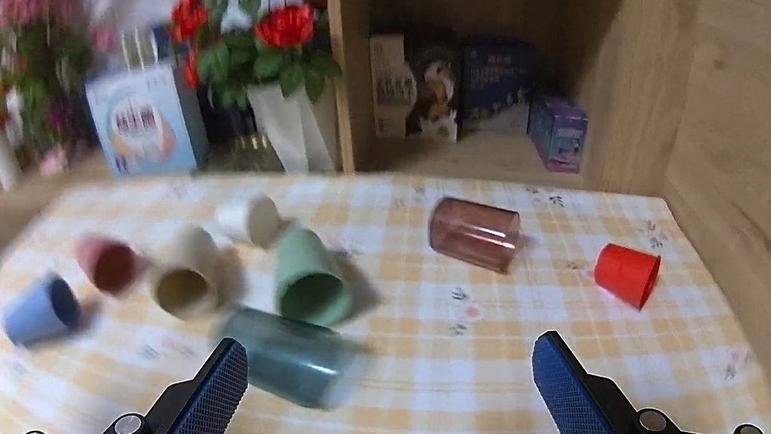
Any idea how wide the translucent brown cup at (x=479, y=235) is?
Approx. 6.7 cm
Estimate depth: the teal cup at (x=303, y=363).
Approx. 28.0 cm
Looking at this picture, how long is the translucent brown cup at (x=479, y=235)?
Approx. 10.2 cm
